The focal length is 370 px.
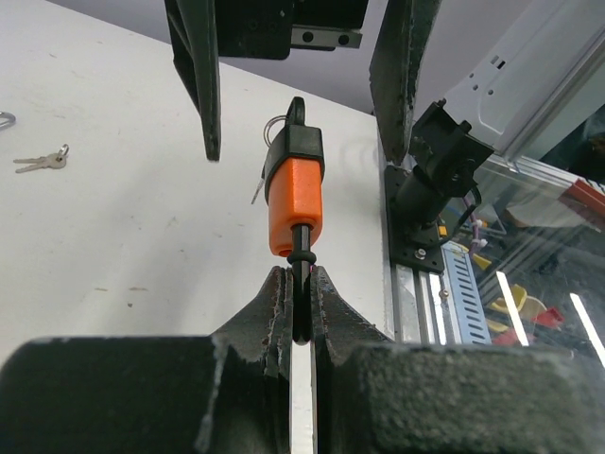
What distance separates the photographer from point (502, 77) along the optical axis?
359mm

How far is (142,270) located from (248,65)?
49.1 cm

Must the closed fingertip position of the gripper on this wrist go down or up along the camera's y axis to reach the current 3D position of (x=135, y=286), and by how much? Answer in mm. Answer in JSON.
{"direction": "down", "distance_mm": 30}

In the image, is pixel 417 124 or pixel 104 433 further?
pixel 417 124

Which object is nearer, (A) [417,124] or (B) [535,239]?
(A) [417,124]

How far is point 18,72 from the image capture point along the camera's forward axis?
46.9cm

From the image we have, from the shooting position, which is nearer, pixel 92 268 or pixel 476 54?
pixel 92 268

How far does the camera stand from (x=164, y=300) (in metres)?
0.318

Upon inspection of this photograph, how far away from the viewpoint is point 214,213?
1.324 feet

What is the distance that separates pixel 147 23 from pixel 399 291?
0.637 m

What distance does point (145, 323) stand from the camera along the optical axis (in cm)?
29.9

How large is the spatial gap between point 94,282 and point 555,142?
884mm

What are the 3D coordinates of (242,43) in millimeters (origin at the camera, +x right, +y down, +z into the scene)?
(-32, -98, 193)

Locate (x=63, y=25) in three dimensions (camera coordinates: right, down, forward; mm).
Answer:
(-381, -328, 584)

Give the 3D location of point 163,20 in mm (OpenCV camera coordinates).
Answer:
(-249, -375, 654)

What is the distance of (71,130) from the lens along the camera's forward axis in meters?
0.426

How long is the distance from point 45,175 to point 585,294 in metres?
0.687

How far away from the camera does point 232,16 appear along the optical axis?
0.181m

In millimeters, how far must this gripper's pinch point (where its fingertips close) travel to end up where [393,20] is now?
118

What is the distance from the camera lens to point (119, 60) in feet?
1.840

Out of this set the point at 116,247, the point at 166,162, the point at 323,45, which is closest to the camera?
the point at 323,45

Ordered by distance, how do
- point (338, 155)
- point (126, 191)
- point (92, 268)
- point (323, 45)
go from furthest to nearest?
point (338, 155) > point (126, 191) > point (92, 268) > point (323, 45)

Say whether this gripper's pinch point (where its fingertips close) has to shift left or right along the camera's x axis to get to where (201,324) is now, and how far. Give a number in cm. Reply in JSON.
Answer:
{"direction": "left", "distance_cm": 8.6}

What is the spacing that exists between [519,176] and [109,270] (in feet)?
2.430

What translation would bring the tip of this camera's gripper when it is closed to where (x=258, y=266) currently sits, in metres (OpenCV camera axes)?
(-0.045, 0.018, 0.224)

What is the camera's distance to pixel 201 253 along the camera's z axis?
363 mm

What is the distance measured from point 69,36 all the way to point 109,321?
50.4 cm
